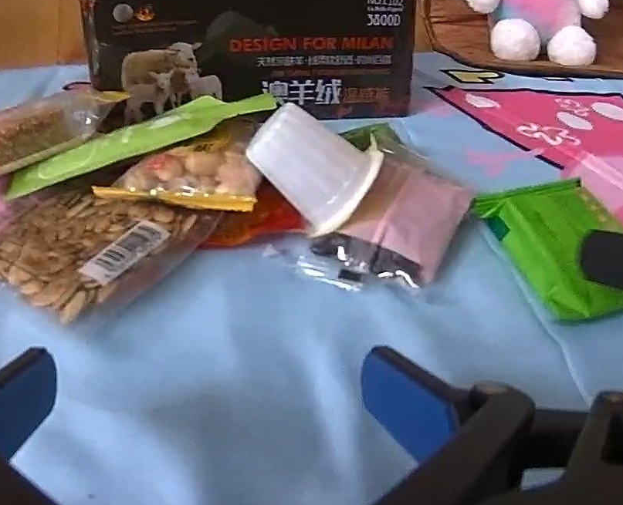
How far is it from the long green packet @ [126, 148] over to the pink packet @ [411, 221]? about 12.8 cm
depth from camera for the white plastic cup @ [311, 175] about 22.4 cm
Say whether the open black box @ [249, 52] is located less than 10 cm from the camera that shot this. no
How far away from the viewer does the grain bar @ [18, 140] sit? about 24.4 cm
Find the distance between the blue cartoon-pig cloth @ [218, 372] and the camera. about 18.3 cm
